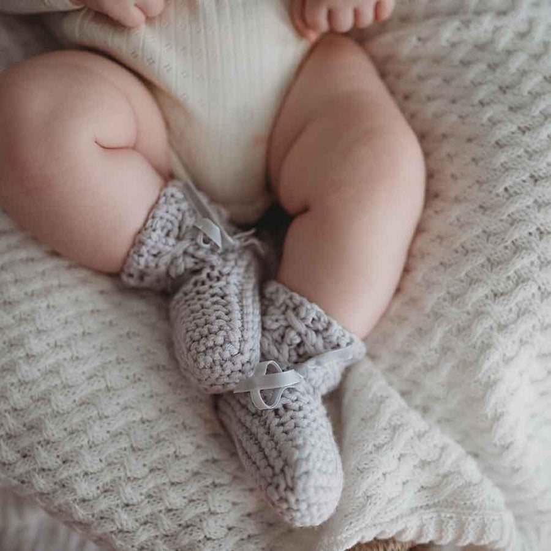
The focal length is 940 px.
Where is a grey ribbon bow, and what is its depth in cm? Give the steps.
Position in the image: (284, 377)
Endpoints: (234, 393), (352, 349)
Size in the image = sqrt((352 - 234)^2 + (393 - 349)^2) = 126 px
Actual size ≈ 5.6 cm
Distance = focal length * actual size / size in the image = 940 * 5.6 / 126 = 41.8 cm
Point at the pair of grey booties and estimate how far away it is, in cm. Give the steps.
Position in the image: (248, 349)
Endpoints: (164, 188), (333, 509)
Size in the image = sqrt((333 - 164)^2 + (509 - 188)^2) = 363 px
Actual size ≈ 16.7 cm
Distance = focal length * actual size / size in the image = 940 * 16.7 / 363 = 43.2 cm
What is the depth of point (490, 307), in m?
0.442
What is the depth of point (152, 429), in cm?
43.8
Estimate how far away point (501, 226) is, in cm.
44.7
